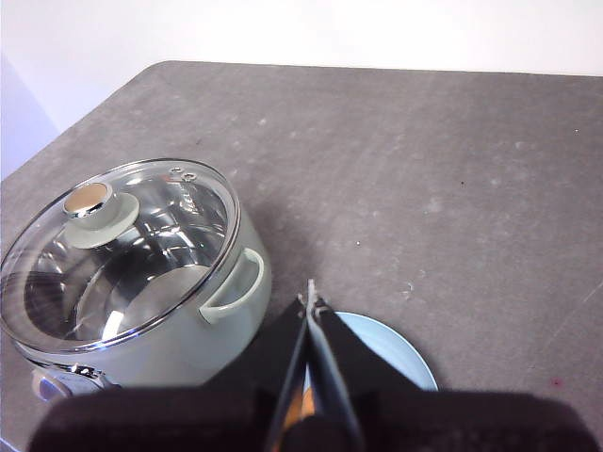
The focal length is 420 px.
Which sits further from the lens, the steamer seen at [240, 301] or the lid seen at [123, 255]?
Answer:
The lid.
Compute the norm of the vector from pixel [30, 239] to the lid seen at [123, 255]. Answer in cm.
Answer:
~10.1 cm.
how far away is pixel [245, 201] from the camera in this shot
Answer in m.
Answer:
~0.621 m.
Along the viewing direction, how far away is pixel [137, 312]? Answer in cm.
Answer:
~50.8 cm.
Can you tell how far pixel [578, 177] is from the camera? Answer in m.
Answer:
~0.525 m.
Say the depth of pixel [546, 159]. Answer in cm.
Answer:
~55.5 cm.
